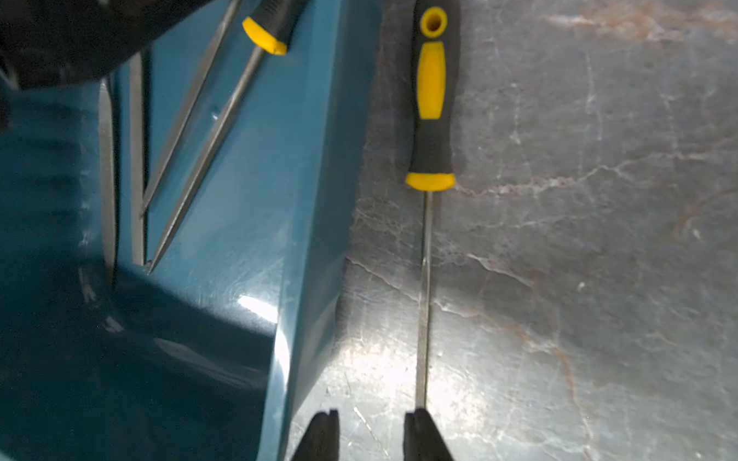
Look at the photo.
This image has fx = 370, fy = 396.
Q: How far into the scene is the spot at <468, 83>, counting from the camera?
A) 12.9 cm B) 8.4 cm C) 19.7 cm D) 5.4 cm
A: A
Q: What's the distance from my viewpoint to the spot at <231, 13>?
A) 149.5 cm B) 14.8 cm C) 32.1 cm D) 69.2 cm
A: B
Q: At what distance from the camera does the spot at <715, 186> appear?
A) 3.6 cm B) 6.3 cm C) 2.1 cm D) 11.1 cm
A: D
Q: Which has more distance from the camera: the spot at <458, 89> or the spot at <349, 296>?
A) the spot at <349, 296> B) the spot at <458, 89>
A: A
